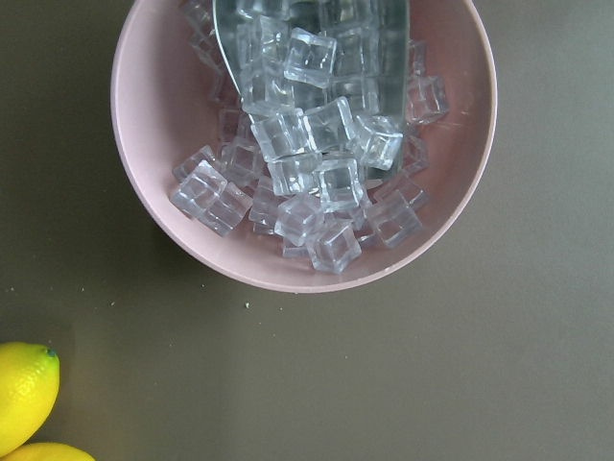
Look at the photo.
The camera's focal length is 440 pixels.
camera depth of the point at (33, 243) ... 33 centimeters
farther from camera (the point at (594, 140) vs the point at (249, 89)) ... the point at (594, 140)
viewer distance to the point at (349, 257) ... 26 centimeters
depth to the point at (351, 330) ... 34 centimeters
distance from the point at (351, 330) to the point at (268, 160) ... 16 centimeters
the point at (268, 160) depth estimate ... 25 centimeters
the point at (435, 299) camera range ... 34 centimeters
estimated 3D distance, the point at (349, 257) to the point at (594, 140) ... 23 centimeters
